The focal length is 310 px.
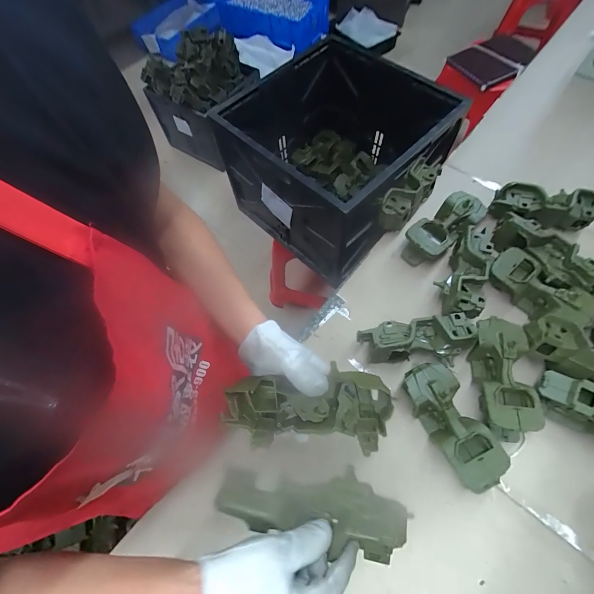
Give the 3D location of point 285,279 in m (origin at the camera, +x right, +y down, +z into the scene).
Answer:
(-0.048, -0.071, 1.222)

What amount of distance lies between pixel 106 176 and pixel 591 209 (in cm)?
79.3

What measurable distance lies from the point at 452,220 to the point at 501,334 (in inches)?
9.48

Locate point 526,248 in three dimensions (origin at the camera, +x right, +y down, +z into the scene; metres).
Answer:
(0.427, -0.090, 0.571)

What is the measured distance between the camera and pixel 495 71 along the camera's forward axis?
44.46 inches

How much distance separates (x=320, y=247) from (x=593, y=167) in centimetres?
76.0

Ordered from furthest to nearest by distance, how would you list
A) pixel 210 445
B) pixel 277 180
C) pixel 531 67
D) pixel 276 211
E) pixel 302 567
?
pixel 531 67, pixel 276 211, pixel 277 180, pixel 210 445, pixel 302 567

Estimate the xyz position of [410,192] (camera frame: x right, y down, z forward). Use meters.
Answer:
(0.226, -0.206, 0.608)

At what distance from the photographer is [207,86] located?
1.454m

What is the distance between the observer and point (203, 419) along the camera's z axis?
371mm

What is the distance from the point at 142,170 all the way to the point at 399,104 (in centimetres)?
88.5

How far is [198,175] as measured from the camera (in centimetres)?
166.9

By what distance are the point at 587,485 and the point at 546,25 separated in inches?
99.13

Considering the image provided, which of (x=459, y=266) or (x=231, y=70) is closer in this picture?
(x=459, y=266)

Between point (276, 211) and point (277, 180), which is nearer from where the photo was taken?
point (277, 180)

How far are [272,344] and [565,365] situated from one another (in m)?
0.485

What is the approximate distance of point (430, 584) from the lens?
42.3 cm

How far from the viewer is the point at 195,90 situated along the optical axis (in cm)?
144.7

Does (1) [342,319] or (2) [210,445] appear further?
(1) [342,319]

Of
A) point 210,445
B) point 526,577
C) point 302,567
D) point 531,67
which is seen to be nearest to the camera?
point 302,567

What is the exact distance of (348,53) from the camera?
858 millimetres

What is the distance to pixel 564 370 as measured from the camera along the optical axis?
0.490m

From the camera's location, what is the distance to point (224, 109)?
0.735 meters
